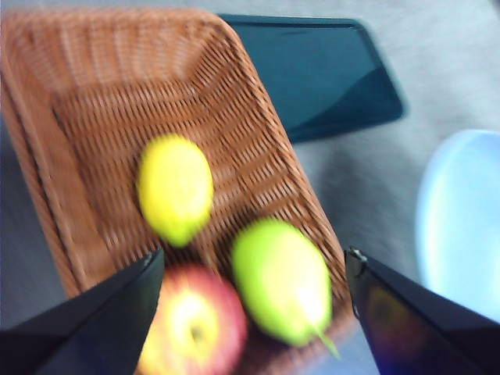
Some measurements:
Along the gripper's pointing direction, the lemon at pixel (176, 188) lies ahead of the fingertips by 132 millimeters.
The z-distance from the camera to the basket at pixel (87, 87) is 302 millimeters.
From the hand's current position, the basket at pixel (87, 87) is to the left.
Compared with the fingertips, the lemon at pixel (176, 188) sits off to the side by 58 millimeters left.
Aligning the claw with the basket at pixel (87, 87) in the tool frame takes 144 millimeters left and 45 millimeters up.
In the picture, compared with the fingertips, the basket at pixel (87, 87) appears higher.
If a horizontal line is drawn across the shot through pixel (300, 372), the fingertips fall above it.
